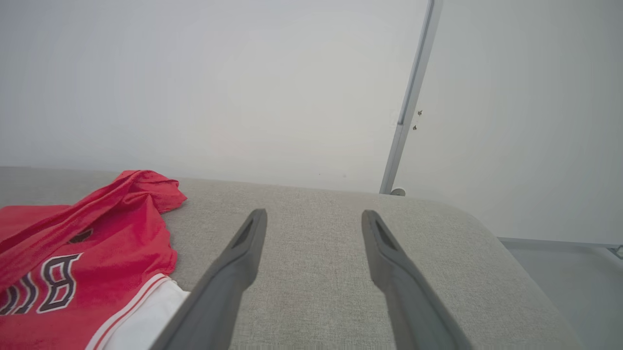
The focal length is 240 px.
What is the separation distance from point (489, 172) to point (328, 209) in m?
0.557

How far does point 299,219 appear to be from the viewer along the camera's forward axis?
35.2 centimetres

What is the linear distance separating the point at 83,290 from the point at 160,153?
1.335ft

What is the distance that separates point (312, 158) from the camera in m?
0.588

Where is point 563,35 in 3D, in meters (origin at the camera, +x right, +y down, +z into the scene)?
(0.577, -0.320, 0.514)

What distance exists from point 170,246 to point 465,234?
0.422m

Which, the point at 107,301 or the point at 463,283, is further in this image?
the point at 463,283

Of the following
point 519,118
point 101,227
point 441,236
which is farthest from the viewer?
point 519,118

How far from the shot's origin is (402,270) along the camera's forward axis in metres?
0.075

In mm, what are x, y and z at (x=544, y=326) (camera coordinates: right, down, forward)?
(254, 166, 248)

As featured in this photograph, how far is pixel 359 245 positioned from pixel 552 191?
2.556ft

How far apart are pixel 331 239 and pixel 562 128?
0.742 meters

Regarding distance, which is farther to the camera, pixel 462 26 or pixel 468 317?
pixel 462 26

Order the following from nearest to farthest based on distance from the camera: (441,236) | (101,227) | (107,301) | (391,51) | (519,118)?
(107,301) < (101,227) < (441,236) < (391,51) < (519,118)

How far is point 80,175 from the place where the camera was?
0.434 m

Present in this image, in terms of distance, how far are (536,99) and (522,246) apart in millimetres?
570

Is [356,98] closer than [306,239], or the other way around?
[306,239]

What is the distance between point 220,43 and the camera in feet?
1.537

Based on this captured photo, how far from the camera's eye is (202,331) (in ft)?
0.202

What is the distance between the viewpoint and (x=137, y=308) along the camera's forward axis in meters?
0.196

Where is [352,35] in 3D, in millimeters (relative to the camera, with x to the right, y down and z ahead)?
(81, -276, 472)

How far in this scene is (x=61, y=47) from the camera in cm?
45.5

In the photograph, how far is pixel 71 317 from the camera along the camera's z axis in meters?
0.187
